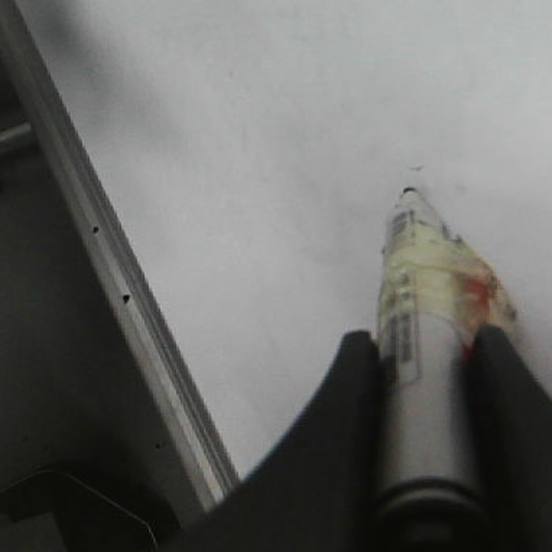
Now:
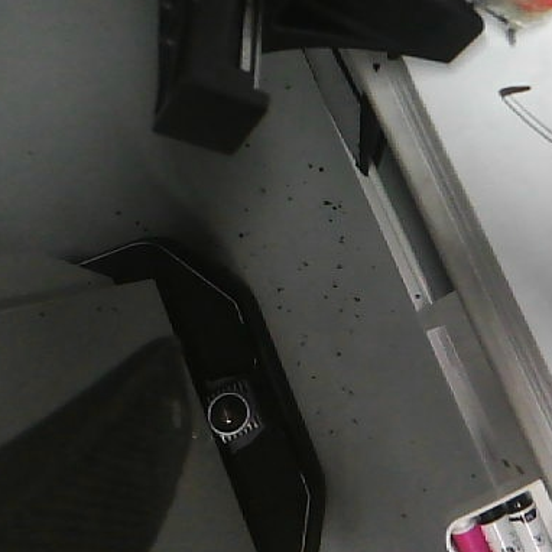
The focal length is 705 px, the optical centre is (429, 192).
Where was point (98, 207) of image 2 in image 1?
[3, 434]
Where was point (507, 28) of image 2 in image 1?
moved
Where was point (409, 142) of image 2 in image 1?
[160, 371]
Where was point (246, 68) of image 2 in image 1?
moved
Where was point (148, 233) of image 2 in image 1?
[56, 456]
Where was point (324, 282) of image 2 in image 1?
hidden
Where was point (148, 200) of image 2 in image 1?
[56, 419]
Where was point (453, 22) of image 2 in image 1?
moved
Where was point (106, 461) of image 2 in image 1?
on the gripper
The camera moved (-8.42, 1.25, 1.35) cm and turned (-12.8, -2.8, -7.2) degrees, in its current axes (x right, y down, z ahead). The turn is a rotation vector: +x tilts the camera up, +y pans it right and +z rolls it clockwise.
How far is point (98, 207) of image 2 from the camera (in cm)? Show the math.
In image 1: (3, 434)
Lens distortion: too large to triangulate
Depth: about 112.2 cm
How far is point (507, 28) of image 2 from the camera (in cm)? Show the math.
In image 1: it moved, so can't triangulate
Depth: about 23.9 cm
